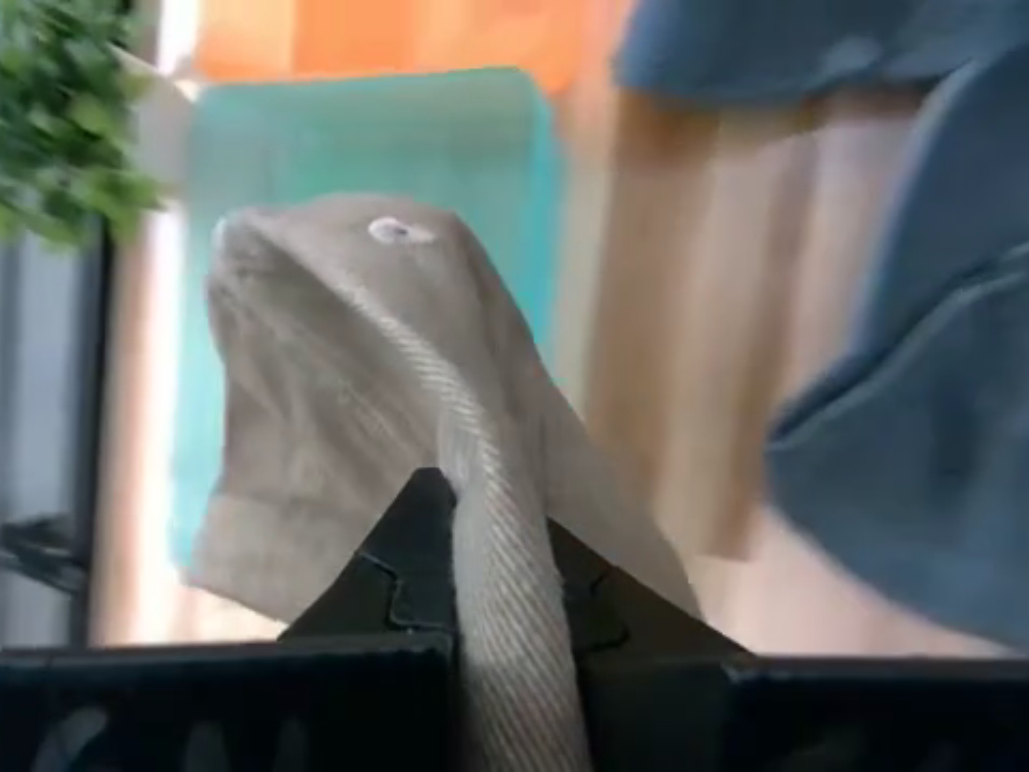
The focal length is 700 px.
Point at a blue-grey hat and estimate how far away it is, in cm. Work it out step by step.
Pixel: (935, 447)
Edge pixels: (933, 95), (933, 618)
Size in pixels = 618 − 95 = 523 px
Real size ≈ 20.0 cm
Depth = focal length × real size / size in pixels = 700 × 20.0 / 523 = 26.8 cm
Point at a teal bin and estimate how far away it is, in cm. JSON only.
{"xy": [429, 138], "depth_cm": 36.7}
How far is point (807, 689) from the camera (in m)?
0.036
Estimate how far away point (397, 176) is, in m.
0.376
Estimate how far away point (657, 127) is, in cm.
32.1
